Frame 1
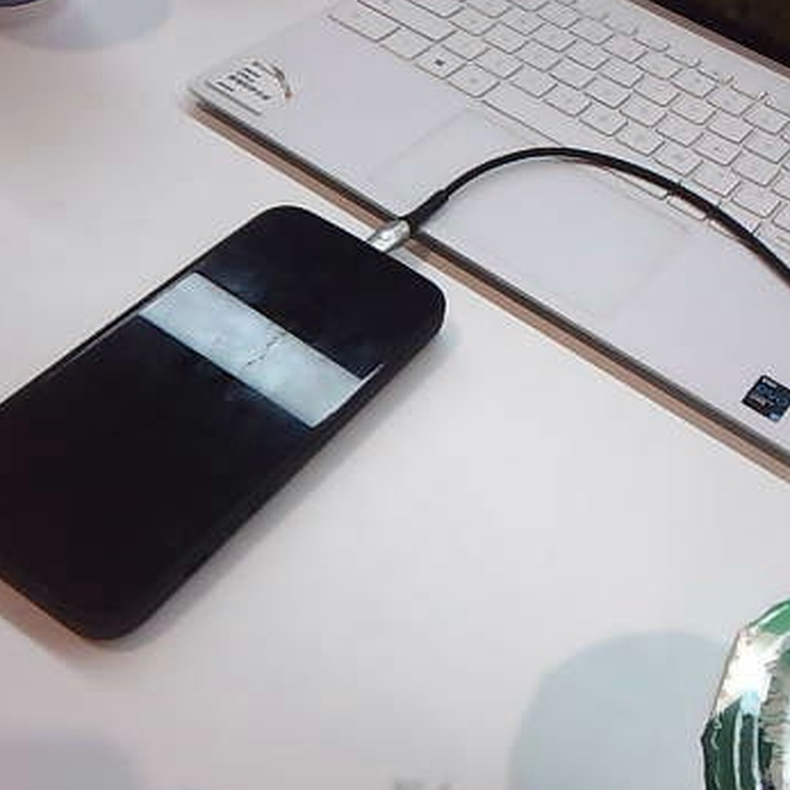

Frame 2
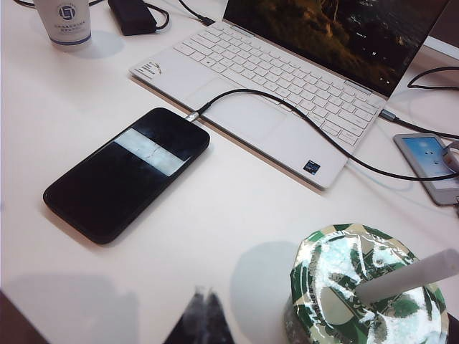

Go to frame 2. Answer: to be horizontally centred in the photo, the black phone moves right.
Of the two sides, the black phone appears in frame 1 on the left.
